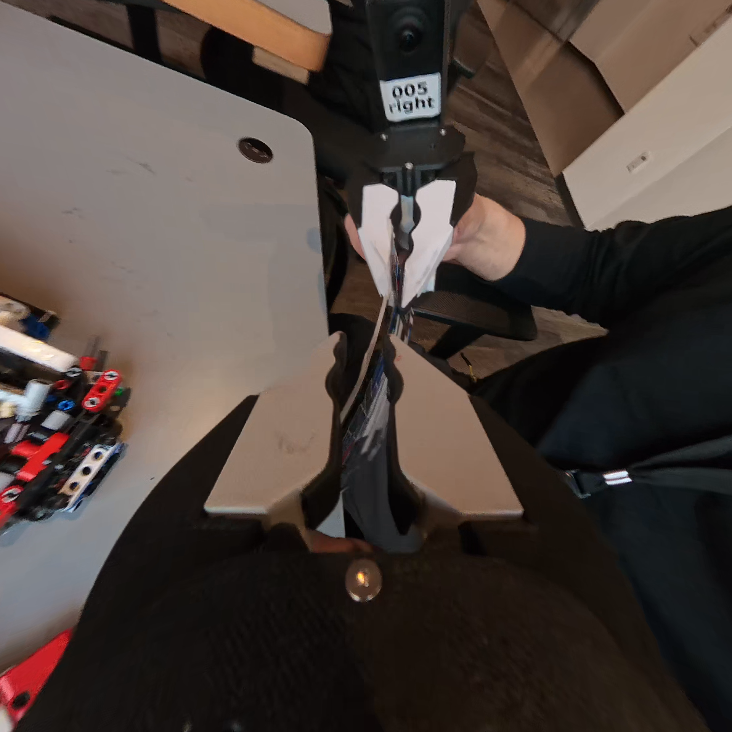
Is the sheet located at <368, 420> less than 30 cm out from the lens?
yep
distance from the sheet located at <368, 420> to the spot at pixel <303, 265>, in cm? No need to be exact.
19 cm
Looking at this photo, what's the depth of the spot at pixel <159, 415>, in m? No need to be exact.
0.20 m
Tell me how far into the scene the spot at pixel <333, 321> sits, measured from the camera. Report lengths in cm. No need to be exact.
39 cm
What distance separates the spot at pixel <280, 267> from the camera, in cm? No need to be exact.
28 cm
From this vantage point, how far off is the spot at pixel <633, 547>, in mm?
224 mm
